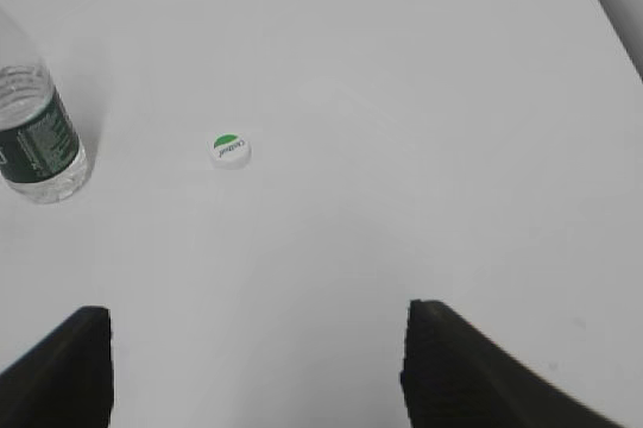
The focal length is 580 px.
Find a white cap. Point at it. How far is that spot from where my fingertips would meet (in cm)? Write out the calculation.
Where the fingertips would meet: pixel (259, 346), depth ~ 12.1 cm
White cap: pixel (232, 151), depth ~ 43.0 cm
Forward = object depth - fingertip depth = 43.0 - 12.1 = 30.9 cm
Right of the fingertips ~ -2.3 cm
Down from the fingertips ~ -7.9 cm
Straight-line distance = sqrt(forward**2 + right**2 + down**2) = sqrt(30.9**2 + (-2.3)**2 + (-7.9)**2) = 32.0 cm
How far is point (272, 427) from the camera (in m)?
0.32
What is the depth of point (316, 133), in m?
0.45
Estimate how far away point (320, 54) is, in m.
0.51
